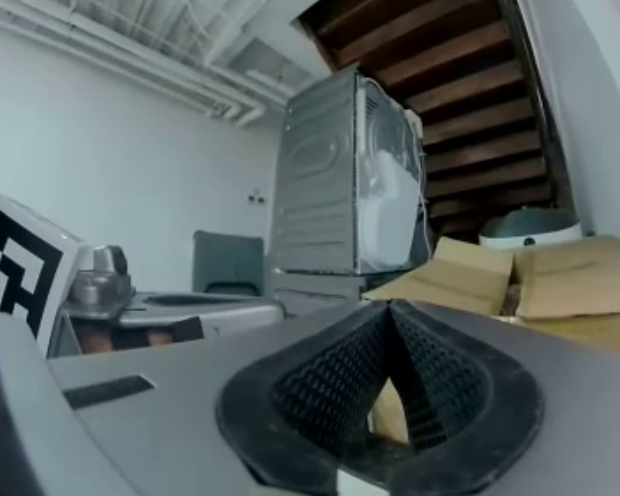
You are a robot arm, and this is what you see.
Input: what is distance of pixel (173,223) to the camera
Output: 2203 millimeters
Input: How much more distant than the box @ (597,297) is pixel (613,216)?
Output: 274 millimeters
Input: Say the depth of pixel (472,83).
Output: 1225 millimeters
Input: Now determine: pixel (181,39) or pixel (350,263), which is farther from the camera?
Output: pixel (181,39)
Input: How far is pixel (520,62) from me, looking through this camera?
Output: 931 millimeters
